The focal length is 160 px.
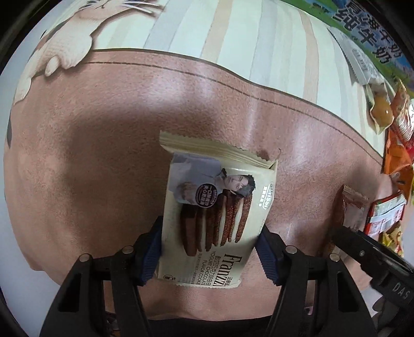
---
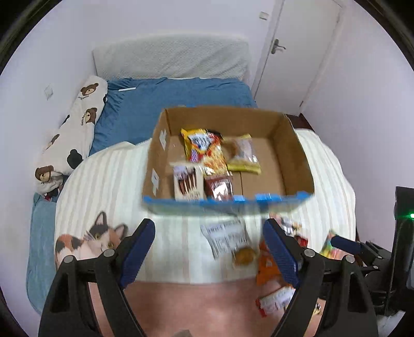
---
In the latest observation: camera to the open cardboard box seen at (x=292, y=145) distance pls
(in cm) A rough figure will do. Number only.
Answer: 35
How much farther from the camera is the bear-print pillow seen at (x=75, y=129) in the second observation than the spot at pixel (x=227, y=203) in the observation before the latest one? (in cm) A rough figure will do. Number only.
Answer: 72
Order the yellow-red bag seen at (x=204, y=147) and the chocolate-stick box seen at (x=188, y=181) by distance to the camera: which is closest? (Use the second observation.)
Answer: chocolate-stick box
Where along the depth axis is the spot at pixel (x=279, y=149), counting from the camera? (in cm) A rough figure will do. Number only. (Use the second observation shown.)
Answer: 42
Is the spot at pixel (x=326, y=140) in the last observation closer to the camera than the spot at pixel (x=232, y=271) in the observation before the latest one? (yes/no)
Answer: No
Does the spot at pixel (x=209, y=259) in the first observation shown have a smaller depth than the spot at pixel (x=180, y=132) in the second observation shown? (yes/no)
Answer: Yes
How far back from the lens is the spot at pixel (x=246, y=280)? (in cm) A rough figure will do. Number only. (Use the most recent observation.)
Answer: 29
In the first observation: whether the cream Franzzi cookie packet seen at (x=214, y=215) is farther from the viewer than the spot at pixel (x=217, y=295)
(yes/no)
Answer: No
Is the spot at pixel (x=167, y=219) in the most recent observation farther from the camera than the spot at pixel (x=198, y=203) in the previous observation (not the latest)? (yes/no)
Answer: Yes
